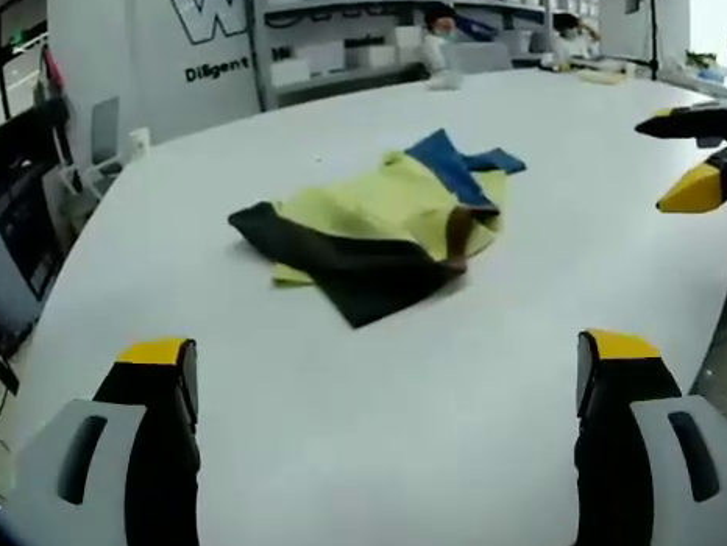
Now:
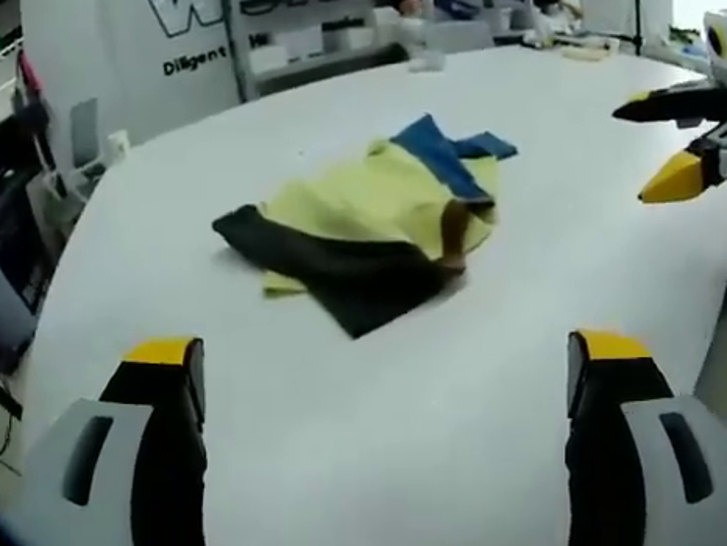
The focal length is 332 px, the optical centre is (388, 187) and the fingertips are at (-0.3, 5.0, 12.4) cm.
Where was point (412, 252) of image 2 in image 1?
[418, 253]
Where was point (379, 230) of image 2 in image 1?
[388, 231]
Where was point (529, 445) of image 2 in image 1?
[535, 444]
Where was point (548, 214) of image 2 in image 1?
[553, 225]
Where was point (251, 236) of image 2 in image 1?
[265, 230]
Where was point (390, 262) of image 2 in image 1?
[397, 261]
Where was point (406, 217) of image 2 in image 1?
[414, 221]
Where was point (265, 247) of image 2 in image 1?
[279, 242]
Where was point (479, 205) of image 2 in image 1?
[483, 212]
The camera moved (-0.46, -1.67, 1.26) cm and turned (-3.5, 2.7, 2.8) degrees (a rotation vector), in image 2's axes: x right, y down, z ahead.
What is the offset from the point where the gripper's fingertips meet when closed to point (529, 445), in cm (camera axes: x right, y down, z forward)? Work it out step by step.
Same point in image 1: (535, 444)
Lens distortion: too large to triangulate
Depth by eye ≈ 13.6 cm
Right of the camera ≈ 8.2 cm
Down from the camera ≈ 15.0 cm
Offset = (right, down, depth) - fingertips = (8.2, 15.0, 13.6) - (-0.3, 5.0, 12.4) = (8.5, 10.0, 1.2) cm
Would the fingertips close on that exact spot? no
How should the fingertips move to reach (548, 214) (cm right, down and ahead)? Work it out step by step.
Same point in image 1: (553, 225)
Lens distortion: too large to triangulate
Depth by eye ≈ 32.6 cm
Right of the camera ≈ 17.1 cm
Down from the camera ≈ 2.9 cm
Offset = (right, down, depth) - fingertips = (17.1, 2.9, 32.6) - (-0.3, 5.0, 12.4) = (17.4, -2.1, 20.2) cm
Would the fingertips close on that exact spot? no
